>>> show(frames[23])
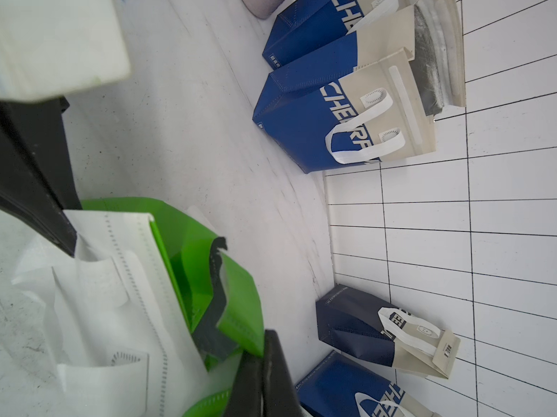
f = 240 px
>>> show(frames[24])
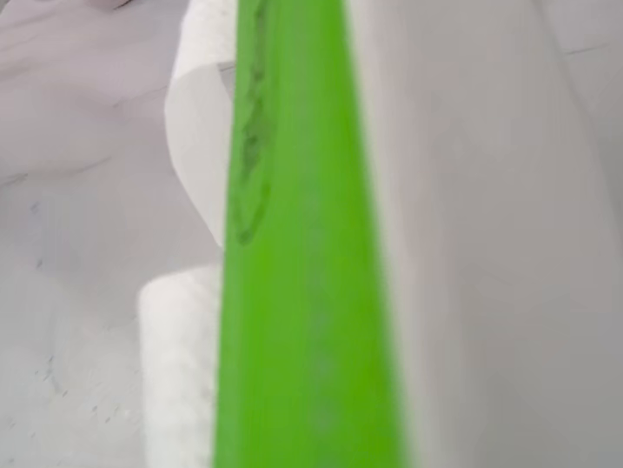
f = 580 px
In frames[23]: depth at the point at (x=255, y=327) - 0.086 metres
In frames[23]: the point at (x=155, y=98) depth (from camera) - 0.339 metres
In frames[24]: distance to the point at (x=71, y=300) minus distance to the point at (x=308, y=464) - 0.400 metres
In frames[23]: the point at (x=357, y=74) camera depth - 0.342 metres
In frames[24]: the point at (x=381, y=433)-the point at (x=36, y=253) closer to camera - the point at (x=381, y=433)
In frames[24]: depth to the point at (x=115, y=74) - 0.509 metres
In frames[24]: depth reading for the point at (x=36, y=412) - 0.427 metres
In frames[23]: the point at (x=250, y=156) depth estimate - 0.470 metres
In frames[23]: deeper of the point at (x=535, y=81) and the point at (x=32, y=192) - the point at (x=535, y=81)
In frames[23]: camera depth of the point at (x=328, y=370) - 0.595 metres
